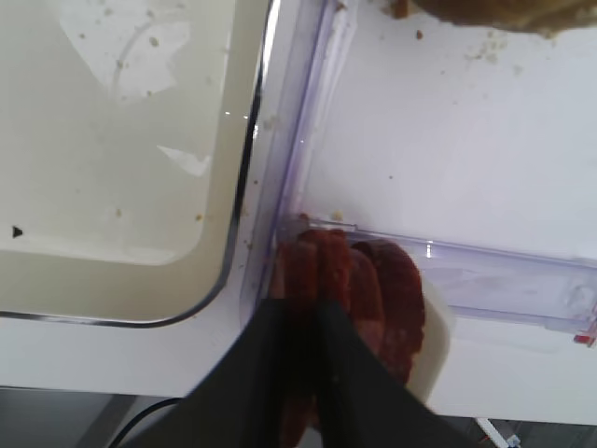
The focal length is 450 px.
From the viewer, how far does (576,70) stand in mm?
167

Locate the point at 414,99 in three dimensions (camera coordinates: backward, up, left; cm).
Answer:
(-16.4, 4.0, -4.1)

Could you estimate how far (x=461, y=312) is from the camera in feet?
0.69

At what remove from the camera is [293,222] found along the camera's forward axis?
0.590ft

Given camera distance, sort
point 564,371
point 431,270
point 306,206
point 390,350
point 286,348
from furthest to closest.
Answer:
point 564,371 > point 431,270 > point 306,206 > point 390,350 > point 286,348

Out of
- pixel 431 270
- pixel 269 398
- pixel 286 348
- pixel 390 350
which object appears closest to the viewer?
pixel 269 398

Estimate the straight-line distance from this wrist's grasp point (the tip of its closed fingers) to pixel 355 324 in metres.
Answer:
0.02

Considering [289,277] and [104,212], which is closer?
[289,277]

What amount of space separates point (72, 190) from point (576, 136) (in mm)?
190

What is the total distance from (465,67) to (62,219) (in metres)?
0.15

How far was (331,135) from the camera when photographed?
0.546 feet

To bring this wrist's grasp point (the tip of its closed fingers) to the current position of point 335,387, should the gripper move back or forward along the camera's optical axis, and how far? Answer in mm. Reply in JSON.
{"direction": "back", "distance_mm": 39}

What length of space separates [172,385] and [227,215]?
9.2cm

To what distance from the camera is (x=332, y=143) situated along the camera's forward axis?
0.550 feet

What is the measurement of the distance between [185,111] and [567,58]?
0.14 meters

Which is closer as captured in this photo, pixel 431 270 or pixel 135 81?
pixel 135 81

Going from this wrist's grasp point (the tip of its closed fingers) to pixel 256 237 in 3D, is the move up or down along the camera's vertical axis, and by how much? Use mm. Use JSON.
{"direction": "up", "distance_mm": 22}

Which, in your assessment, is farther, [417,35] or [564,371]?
[564,371]

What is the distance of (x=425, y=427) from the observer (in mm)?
65

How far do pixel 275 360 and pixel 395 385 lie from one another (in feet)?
0.09

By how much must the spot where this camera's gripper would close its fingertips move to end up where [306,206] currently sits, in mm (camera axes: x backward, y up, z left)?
(-58, 34, -2)

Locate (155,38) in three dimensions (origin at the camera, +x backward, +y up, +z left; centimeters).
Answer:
(-14.3, 5.3, 4.5)

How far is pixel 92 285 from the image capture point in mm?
166

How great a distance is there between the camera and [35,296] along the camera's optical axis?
15.8cm

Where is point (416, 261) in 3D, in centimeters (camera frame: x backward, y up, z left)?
(-19.4, -2.2, -4.9)

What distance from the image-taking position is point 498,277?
0.671ft

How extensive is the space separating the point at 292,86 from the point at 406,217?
0.231 ft
